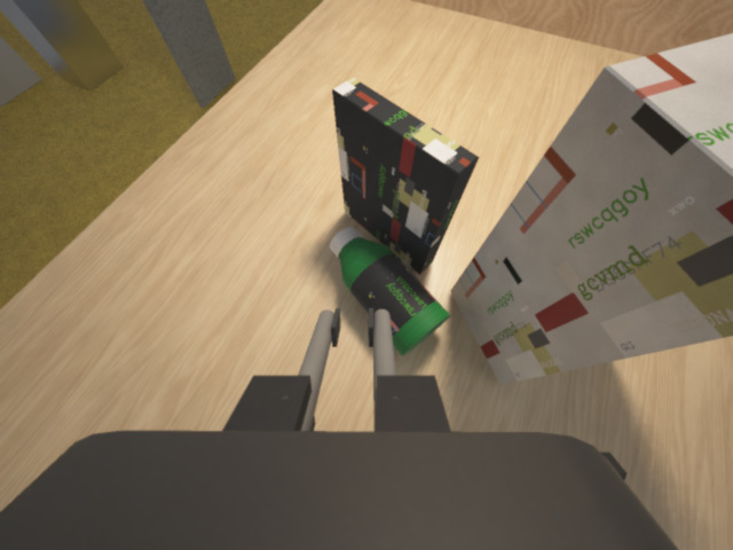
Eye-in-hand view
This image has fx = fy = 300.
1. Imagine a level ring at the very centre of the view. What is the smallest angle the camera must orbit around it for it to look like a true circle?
25°
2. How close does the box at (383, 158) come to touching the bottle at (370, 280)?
0.013 m
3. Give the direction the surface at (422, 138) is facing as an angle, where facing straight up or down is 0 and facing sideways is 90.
0°
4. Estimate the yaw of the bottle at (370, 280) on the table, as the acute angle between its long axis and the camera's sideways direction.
53°
